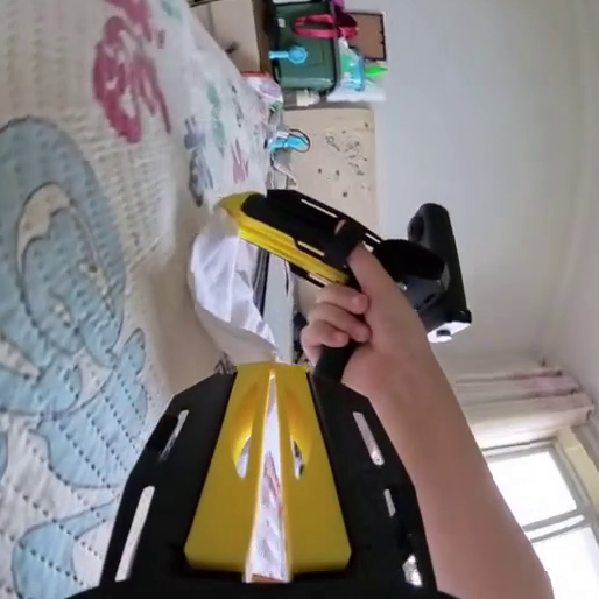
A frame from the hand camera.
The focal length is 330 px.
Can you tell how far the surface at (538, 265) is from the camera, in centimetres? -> 305 centimetres.
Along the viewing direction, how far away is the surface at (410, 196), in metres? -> 2.81 metres.
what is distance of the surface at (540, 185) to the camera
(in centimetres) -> 270 centimetres.
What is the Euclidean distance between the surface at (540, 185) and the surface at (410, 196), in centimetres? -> 140 centimetres.
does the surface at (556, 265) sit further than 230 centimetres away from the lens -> Yes.
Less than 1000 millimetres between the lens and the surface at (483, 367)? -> No.
